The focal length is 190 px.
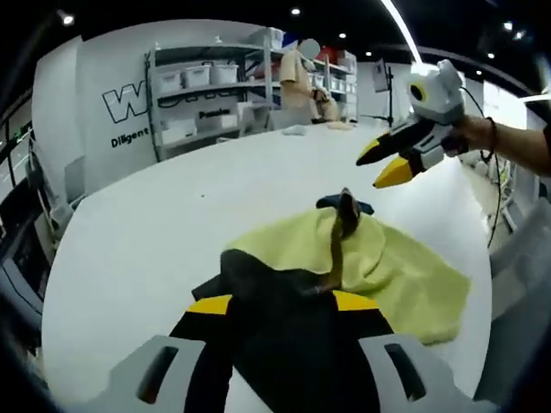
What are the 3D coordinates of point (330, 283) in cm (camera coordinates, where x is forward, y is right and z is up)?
(17.9, 5.6, -7.9)

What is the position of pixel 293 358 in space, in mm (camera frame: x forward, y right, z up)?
(123, 15, -128)

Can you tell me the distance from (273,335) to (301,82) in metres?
1.744

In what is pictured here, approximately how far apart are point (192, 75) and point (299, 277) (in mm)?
2214

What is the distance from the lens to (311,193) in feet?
1.314

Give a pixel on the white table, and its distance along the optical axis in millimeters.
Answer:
(141, 228), 329 millimeters

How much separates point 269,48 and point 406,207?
2717 mm

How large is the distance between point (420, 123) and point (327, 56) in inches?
154.80

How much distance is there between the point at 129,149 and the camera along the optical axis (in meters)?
1.774

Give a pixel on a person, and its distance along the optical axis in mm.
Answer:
(298, 74), 1373 mm

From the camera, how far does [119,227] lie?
33.4 centimetres

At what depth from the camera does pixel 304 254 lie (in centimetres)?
21.9

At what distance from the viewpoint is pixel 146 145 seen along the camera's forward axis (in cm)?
193.6

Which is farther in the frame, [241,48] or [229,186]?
[241,48]

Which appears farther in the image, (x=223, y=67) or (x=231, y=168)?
(x=223, y=67)

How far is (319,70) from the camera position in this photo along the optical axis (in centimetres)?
302.2

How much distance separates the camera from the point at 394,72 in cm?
357.3

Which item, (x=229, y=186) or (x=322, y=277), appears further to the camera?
(x=229, y=186)

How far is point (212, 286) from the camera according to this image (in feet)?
0.553
